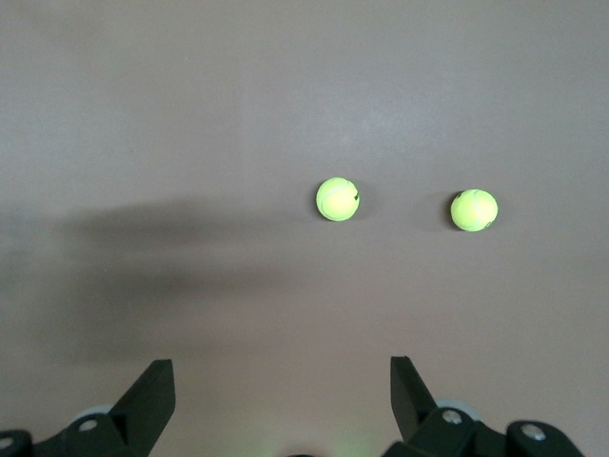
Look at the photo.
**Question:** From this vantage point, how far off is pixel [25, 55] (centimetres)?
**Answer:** 57.2 cm

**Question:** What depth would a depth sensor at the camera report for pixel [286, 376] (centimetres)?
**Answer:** 66.4 cm

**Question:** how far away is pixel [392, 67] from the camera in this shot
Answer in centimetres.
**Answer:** 57.3 cm

